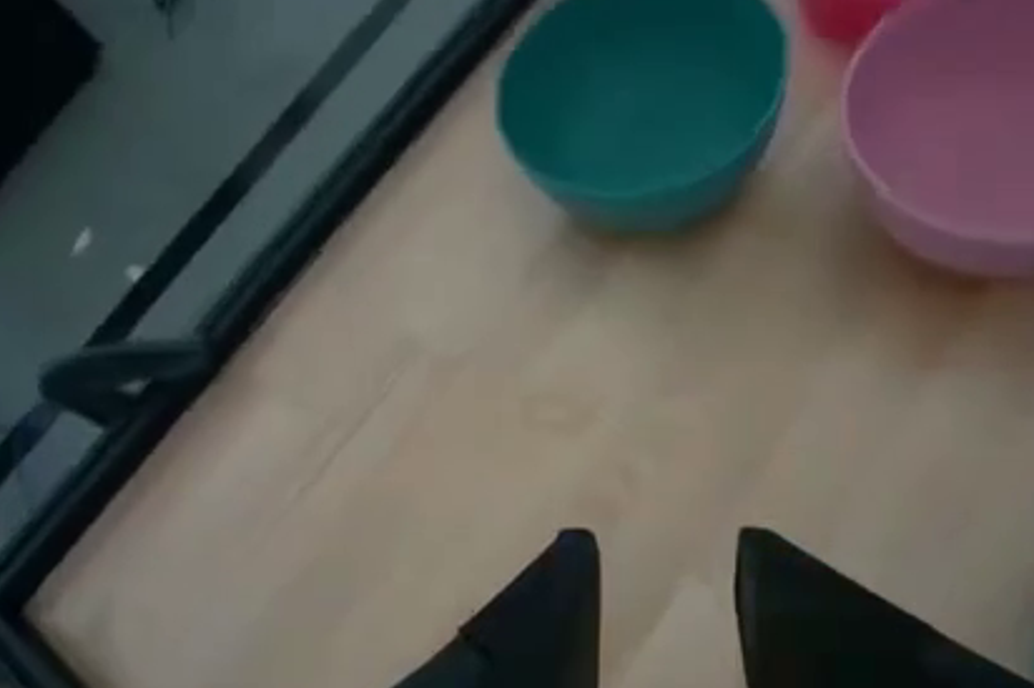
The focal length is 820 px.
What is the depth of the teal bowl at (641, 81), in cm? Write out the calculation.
Actual size ≈ 14.5 cm
Edges: (498, 100), (781, 100)
Apparent size = 781 - 498 = 283 px
Distance = focal length · actual size / apparent size = 820 · 14.5 / 283 = 42.0 cm
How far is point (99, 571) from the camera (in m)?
0.453
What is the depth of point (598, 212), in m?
0.399
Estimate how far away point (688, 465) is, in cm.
39.8
